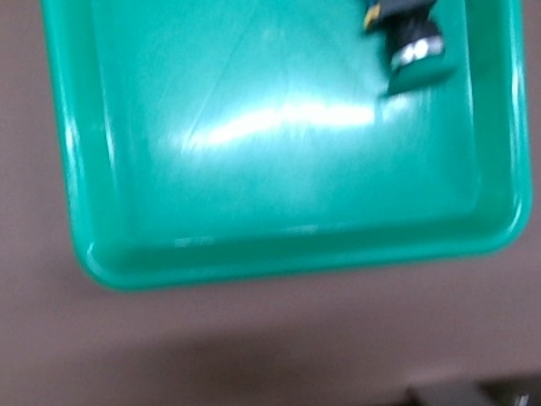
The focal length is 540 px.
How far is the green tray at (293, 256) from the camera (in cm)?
29.0
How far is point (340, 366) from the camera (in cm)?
32.2
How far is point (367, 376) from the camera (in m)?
0.32
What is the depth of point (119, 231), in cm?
30.9
